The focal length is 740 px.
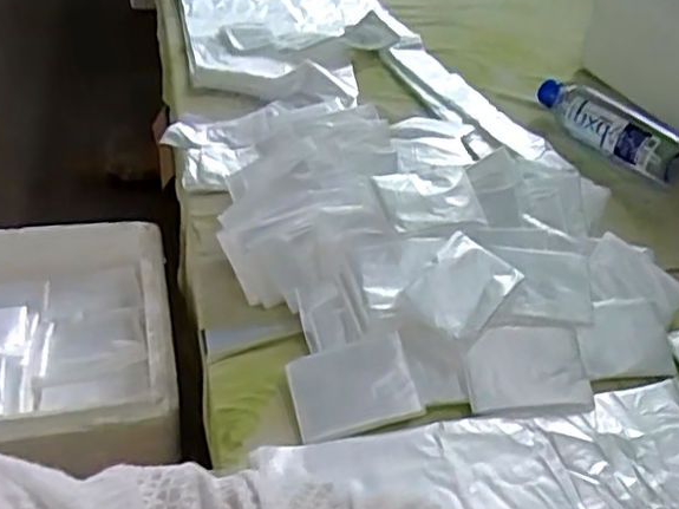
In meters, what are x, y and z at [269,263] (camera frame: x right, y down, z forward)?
(-0.056, 0.008, 0.606)

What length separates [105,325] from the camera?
0.724 meters

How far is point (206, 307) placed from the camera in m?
0.605

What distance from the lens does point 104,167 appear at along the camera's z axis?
72.19 inches

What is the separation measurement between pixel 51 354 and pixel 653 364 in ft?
1.706

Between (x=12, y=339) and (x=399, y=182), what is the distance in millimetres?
357

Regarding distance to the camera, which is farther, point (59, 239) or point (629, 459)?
point (59, 239)

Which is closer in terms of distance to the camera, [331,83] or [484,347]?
[484,347]

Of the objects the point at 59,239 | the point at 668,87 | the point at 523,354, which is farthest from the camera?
the point at 668,87

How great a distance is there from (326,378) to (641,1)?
69.9 cm

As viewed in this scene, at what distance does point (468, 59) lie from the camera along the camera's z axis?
42.47 inches

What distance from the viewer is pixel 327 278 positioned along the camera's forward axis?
23.29 inches

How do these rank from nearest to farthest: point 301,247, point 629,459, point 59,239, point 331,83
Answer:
point 629,459, point 301,247, point 59,239, point 331,83

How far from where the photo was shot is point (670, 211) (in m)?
0.736

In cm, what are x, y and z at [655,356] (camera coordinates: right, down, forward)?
(24.6, 7.9, 55.2)

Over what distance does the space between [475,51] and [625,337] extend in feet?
2.104

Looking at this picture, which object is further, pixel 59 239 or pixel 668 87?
pixel 668 87

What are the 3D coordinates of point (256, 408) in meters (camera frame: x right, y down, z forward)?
(-0.057, 0.107, 0.522)

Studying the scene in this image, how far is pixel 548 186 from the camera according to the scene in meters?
0.650

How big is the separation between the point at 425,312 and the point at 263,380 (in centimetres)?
12.6

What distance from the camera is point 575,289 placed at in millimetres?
563

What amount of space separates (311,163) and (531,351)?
0.853ft

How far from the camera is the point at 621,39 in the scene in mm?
978
